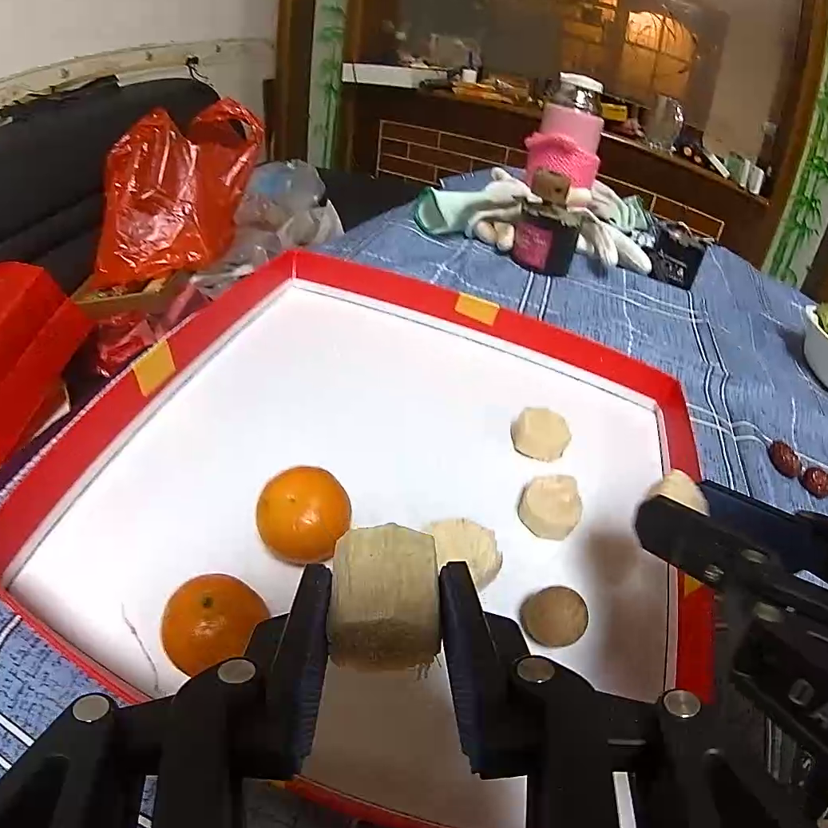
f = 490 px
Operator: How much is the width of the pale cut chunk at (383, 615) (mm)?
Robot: roughly 24 mm
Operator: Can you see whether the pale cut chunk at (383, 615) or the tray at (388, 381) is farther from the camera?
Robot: the tray
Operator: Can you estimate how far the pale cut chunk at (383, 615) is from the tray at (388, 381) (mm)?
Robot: roughly 170 mm
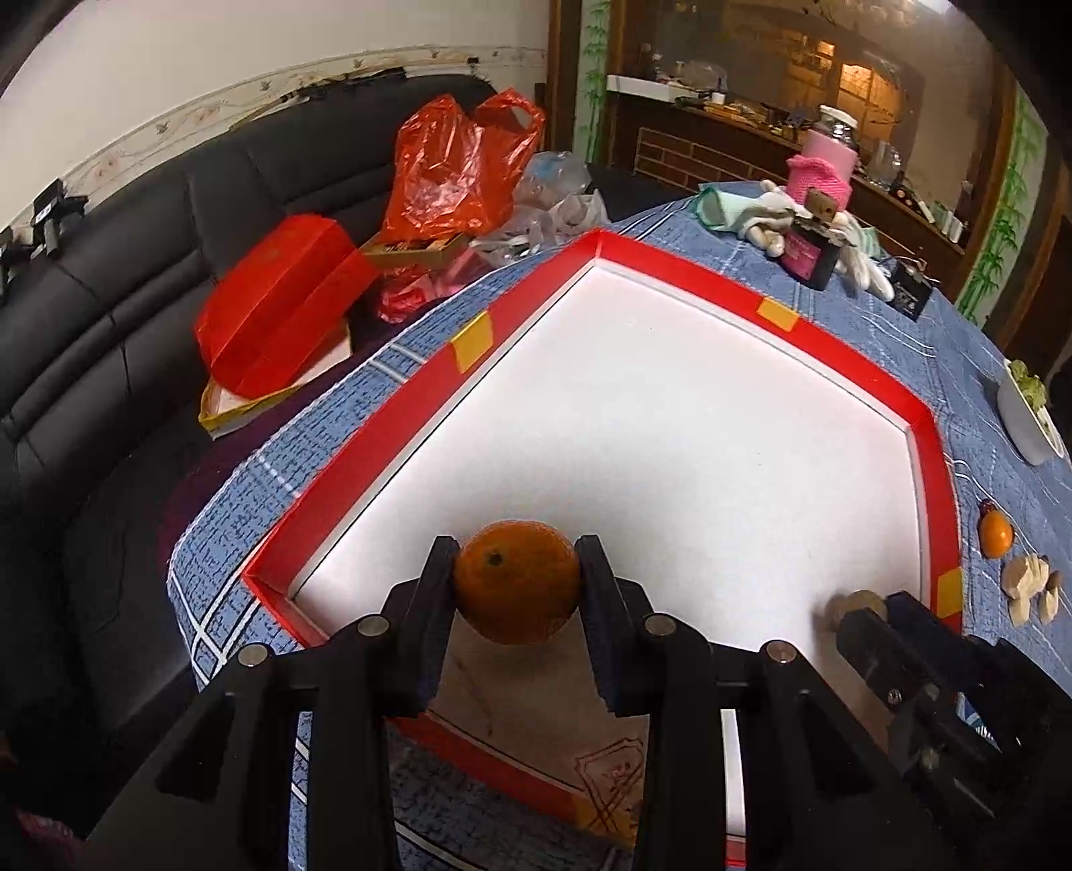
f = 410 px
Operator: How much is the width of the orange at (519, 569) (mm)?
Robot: roughly 32 mm
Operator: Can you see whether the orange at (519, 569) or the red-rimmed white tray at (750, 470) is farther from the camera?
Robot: the red-rimmed white tray
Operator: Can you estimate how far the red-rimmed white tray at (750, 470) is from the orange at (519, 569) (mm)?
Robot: roughly 121 mm
